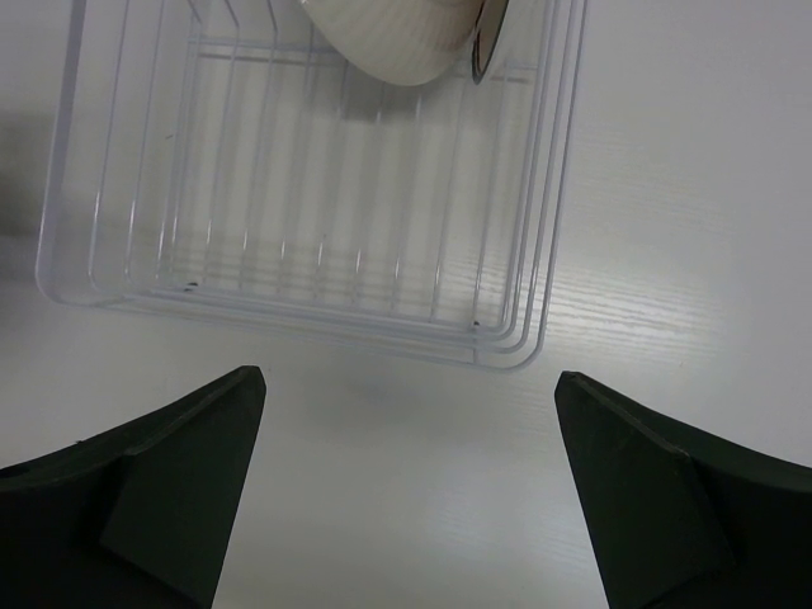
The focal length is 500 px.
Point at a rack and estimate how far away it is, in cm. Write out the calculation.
Location: (241, 180)
Opposite edges: (56, 122), (561, 187)
Span in the image = sqrt((561 - 56)^2 + (187 - 122)^2) = 509 px
Actual span: about 42.9 cm
Distance = focal length * actual span / span in the image = 500 * 42.9 / 509 = 42.1 cm
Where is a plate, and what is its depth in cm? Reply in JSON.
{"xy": [401, 41], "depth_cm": 28.7}
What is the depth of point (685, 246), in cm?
36.5
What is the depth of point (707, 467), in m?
0.077
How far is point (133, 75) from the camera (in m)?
0.419
